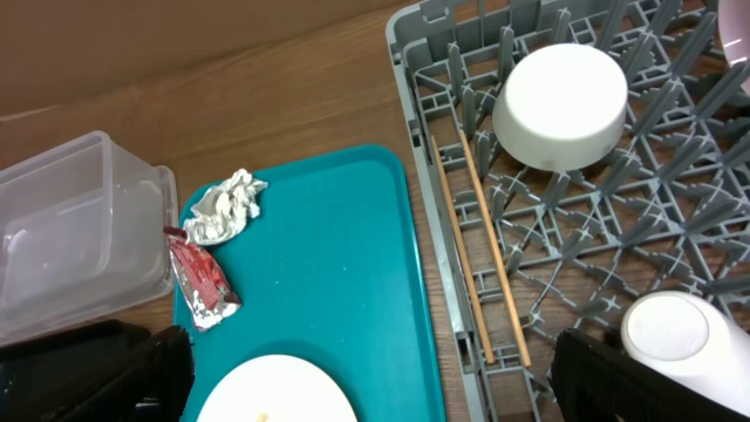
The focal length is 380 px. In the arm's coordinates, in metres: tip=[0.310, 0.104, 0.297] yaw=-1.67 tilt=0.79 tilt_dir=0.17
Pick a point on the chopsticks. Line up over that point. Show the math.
Chopsticks: pixel (493, 249)
Spot straight below the gripper: (451, 340)
Gap right in the image ≈ 0.047 m
Gap up in the image ≈ 0.084 m
Image right, in the arm's axes = (cos(yaw), sin(yaw)) = (cos(-1.67), sin(-1.67)) = (-0.099, -0.995)
Image up, in the arm's axes = (-sin(yaw), cos(yaw)) = (0.995, -0.099)
Move = gap right × image right + gap up × image up = 0.047 × (-0.099, -0.995) + 0.084 × (0.995, -0.099) = (0.079, -0.055) m
Goal = tip + move = (0.310, 0.104) + (0.079, -0.055) = (0.389, 0.049) m
Length of the move = √(0.079² + (-0.055)²) = 0.096 m
Lined up already (within 0.02 m)? 0.096 ≥ 0.02, so no
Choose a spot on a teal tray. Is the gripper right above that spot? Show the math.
Teal tray: pixel (340, 270)
Spot straight below the gripper: (451, 340)
Gap right in the image ≈ -0.119 m
Gap up in the image ≈ 0.075 m
Image right, in the arm's axes = (cos(yaw), sin(yaw)) = (cos(-1.67), sin(-1.67)) = (-0.099, -0.995)
Image up, in the arm's axes = (-sin(yaw), cos(yaw)) = (0.995, -0.099)
Move = gap right × image right + gap up × image up = -0.119 × (-0.099, -0.995) + 0.075 × (0.995, -0.099) = (0.086, 0.111) m
Goal = tip + move = (0.310, 0.104) + (0.086, 0.111) = (0.396, 0.215) m
Length of the move = √(0.086² + 0.111²) = 0.140 m
Lined up (within 0.02 m)? 0.140 ≥ 0.02, so no
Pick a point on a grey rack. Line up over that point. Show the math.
Grey rack: pixel (656, 223)
Spot straight below the gripper: (451, 340)
Gap right in the image ≈ 0.177 m
Gap up in the image ≈ 0.093 m
Image right, in the arm's axes = (cos(yaw), sin(yaw)) = (cos(-1.67), sin(-1.67)) = (-0.099, -0.995)
Image up, in the arm's axes = (-sin(yaw), cos(yaw)) = (0.995, -0.099)
Move = gap right × image right + gap up × image up = 0.177 × (-0.099, -0.995) + 0.093 × (0.995, -0.099) = (0.075, -0.185) m
Goal = tip + move = (0.310, 0.104) + (0.075, -0.185) = (0.385, -0.081) m
Length of the move = √(0.075² + (-0.185)²) = 0.200 m
Lined up already (within 0.02 m)? 0.200 ≥ 0.02, so no
